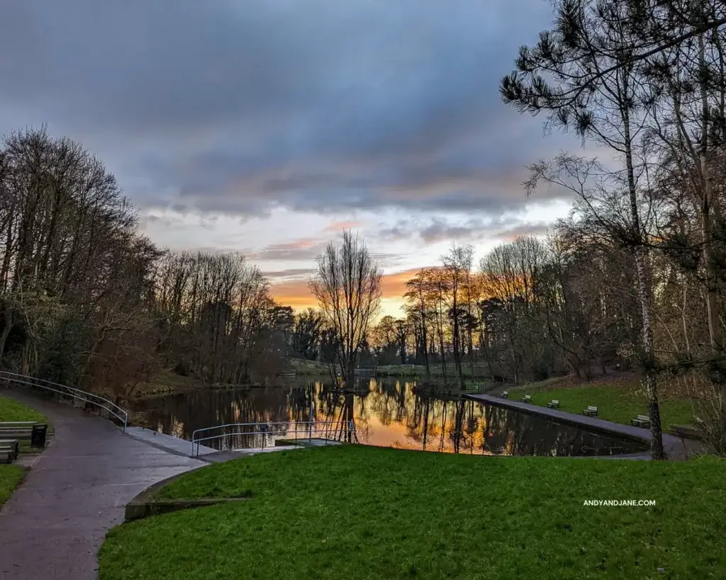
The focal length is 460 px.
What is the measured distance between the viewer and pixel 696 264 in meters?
3.63

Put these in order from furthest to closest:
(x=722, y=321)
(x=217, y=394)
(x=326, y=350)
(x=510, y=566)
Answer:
(x=326, y=350) > (x=217, y=394) > (x=722, y=321) > (x=510, y=566)

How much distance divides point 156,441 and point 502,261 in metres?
37.9

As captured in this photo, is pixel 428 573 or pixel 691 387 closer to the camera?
pixel 428 573

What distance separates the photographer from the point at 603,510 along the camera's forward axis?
6.04m

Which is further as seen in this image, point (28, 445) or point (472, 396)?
point (472, 396)

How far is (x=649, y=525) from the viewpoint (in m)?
5.41

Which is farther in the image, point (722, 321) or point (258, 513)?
point (722, 321)

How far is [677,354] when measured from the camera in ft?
14.7

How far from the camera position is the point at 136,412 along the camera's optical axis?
26203 mm

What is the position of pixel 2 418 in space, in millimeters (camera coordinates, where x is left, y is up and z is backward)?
(11135, -3963, -14359)

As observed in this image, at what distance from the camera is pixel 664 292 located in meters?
13.9

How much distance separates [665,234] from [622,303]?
720 inches

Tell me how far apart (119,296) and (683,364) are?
28.3 meters

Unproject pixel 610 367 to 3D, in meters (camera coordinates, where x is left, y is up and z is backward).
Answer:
(-19.38, -6.12, -36.47)

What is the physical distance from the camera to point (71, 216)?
23.4 meters

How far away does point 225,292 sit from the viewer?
162 feet

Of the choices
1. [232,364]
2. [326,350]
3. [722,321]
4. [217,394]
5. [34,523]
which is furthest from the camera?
[326,350]

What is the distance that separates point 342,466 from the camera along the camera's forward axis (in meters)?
9.77

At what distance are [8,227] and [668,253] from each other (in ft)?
88.6

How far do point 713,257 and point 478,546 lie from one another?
4022mm

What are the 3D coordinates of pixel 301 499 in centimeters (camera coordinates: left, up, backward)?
(103, -352, -779)

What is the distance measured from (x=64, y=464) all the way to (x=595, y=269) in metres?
23.3
